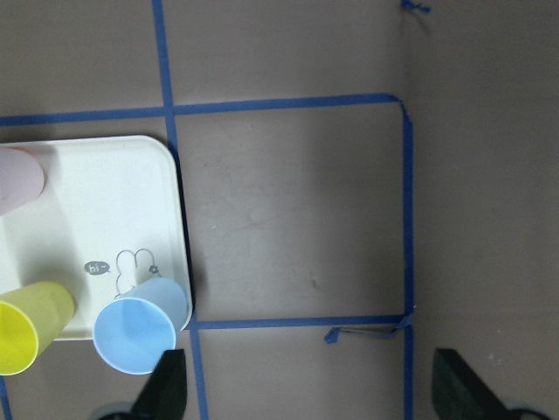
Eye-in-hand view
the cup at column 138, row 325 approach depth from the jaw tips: 24.7 cm
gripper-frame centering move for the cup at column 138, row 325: 16.0 cm left and 8.6 cm down
